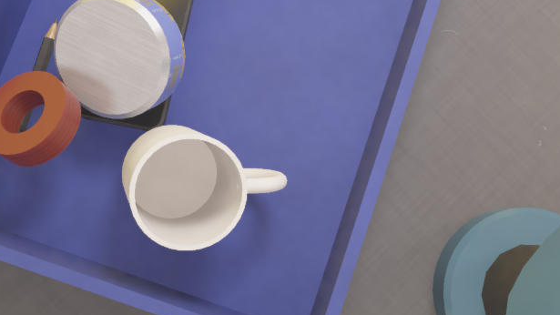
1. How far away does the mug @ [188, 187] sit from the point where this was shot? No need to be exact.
0.47 meters.
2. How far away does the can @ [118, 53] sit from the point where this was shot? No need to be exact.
0.41 meters.
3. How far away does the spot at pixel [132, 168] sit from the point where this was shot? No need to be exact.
0.39 meters.
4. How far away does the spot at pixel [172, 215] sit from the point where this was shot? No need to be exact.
0.47 meters.
